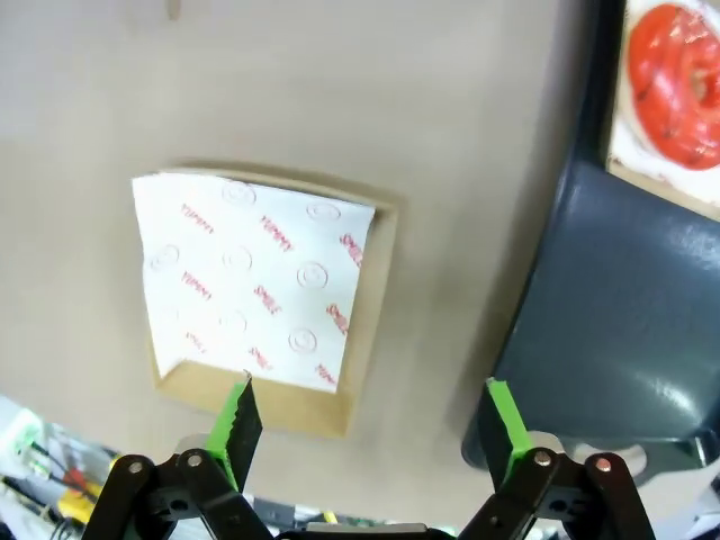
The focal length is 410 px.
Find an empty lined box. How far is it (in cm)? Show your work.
Pixel: (377, 293)
Edges: (142, 275), (380, 314)
Span in pixels = sqrt((380 - 142)**2 + (314 - 275)**2) = 241 px
Physical span ~ 14.1 cm
Distance from the camera = focal length * physical span / span in pixels = 410 * 14.1 / 241 = 24.0 cm
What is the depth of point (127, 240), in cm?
23.3
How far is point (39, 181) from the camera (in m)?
0.220
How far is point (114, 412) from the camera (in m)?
0.290
